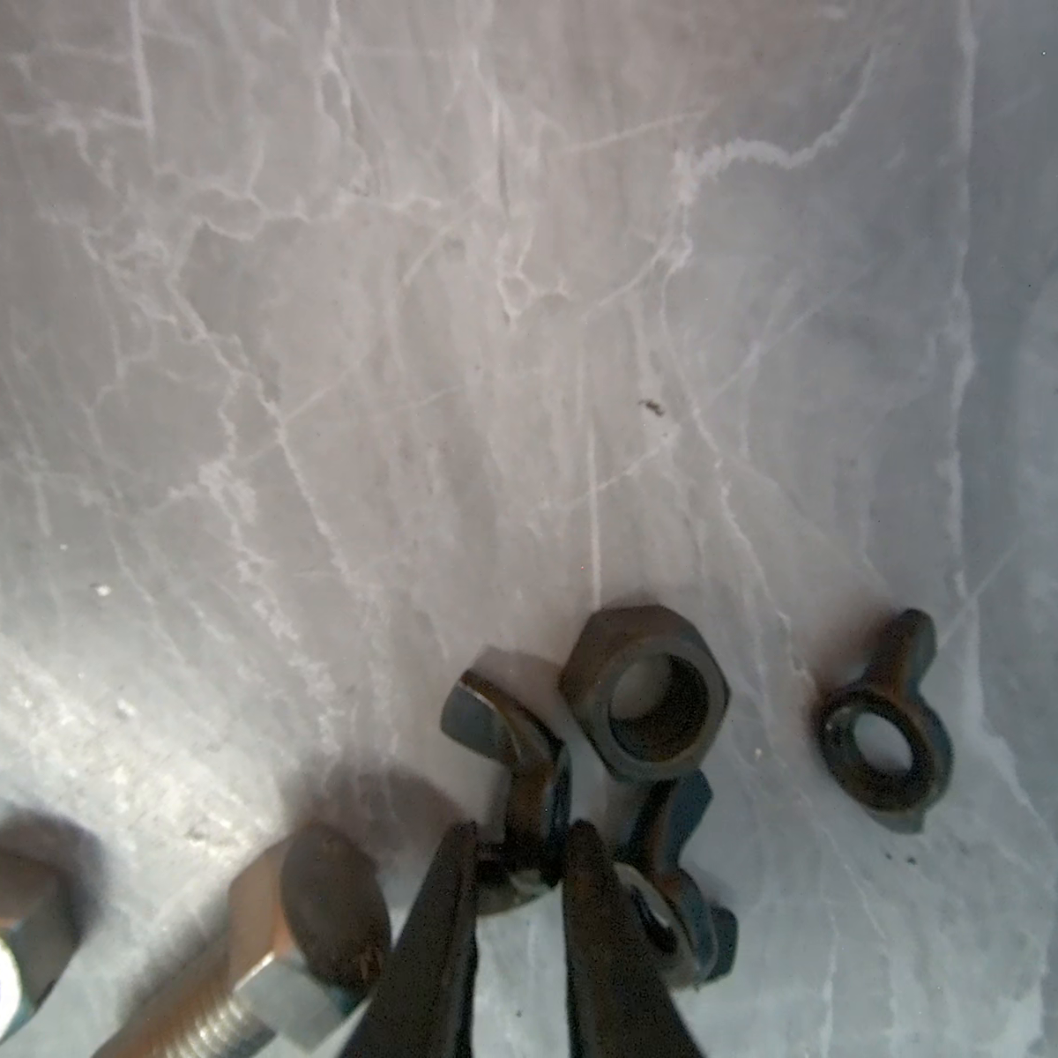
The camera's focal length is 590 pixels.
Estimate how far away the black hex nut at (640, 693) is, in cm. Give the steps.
True size ≈ 2.3 cm
Edge pixels: (583, 728), (710, 652)
Size in pixels = √((710 - 583)² + (728 - 652)²) = 148 px
Distance from the camera = focal length × true size / size in pixels = 590 × 2.3 / 148 = 9.2 cm
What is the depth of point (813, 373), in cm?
10.5
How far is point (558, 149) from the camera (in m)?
0.095
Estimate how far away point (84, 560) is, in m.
0.091
